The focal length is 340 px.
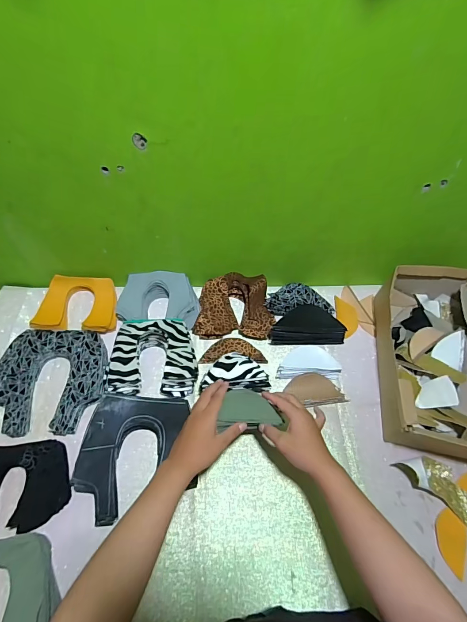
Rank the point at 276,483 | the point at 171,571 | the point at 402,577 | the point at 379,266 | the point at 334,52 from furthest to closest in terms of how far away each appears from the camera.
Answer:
the point at 379,266 > the point at 276,483 > the point at 171,571 > the point at 334,52 > the point at 402,577

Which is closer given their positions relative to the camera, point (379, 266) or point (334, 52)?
point (334, 52)

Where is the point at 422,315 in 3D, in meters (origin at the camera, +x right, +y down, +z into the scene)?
(0.390, 0.010, 0.701)

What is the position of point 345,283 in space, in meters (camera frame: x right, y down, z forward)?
(0.248, -0.061, 0.753)

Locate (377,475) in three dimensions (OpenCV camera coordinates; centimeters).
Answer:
(24.1, 27.4, 56.8)

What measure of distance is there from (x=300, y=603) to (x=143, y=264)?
0.619 m

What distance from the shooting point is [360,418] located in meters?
0.617

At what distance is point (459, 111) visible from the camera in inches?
18.04

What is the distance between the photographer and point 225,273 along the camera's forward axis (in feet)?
2.398

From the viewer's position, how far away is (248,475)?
1.845ft

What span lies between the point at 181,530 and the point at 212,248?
0.485 meters

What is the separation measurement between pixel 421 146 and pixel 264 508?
600mm

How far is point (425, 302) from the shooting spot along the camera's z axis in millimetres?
732

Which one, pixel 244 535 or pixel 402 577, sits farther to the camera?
pixel 244 535

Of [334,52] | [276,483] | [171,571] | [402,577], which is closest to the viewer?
[402,577]

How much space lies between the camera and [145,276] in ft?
2.342

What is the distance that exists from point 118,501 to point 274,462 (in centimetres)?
25.6

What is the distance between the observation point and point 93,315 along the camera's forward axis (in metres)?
0.692

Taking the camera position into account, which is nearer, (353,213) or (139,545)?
(139,545)

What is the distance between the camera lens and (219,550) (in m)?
0.505

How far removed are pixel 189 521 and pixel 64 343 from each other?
0.387 metres

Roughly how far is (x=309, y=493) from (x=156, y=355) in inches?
14.36

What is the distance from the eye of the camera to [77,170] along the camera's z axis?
0.518 m
